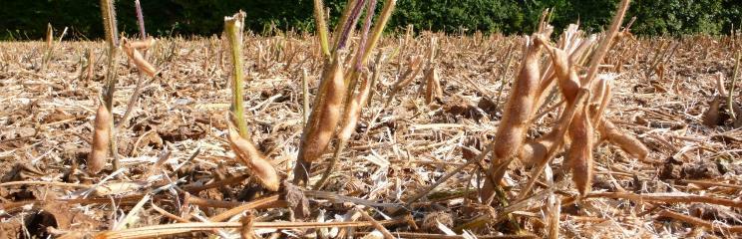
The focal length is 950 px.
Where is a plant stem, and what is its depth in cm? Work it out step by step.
Location: (236, 68)
Edges: (234, 14), (241, 135)
Size in the image = √((241 − 234)² + (135 − 14)²) = 121 px
True size ≈ 6.7 cm
Distance from the camera = focal length × true size / size in the image = 950 × 6.7 / 121 = 52.6 cm
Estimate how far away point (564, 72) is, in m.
0.489
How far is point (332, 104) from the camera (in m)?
0.521
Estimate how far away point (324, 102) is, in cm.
52.4
